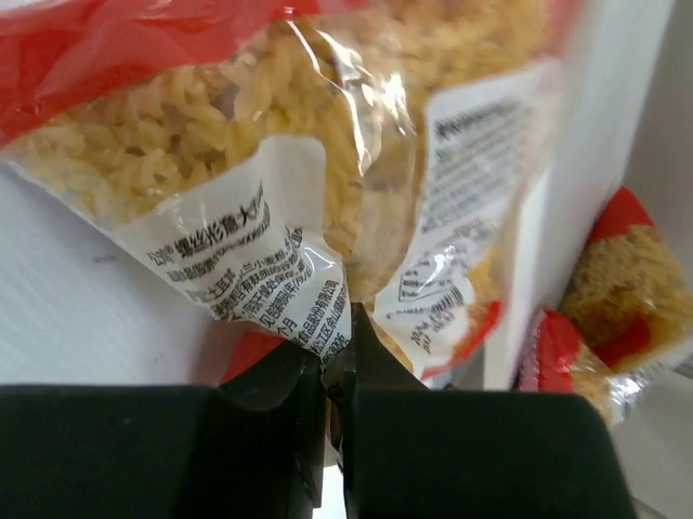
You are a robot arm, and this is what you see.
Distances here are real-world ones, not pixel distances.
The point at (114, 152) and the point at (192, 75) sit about 2.5 cm from each other.
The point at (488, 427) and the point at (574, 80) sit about 19.6 cm from each other.
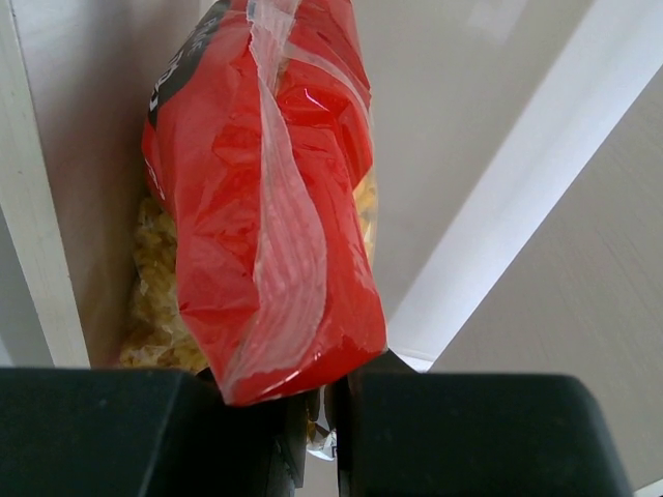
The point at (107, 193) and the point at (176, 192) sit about 6.8 cm from each other.
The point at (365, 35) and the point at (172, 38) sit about 18.0 cm from each other.
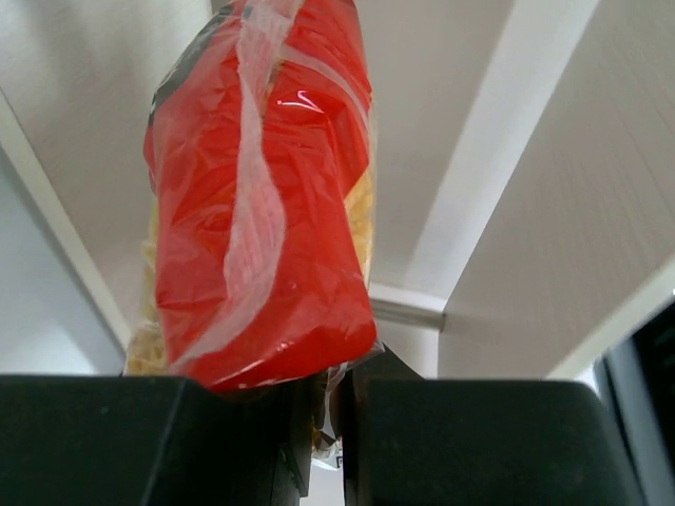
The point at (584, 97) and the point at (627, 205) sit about 10.1 cm from each other.
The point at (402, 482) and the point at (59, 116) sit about 22.2 cm from each other.
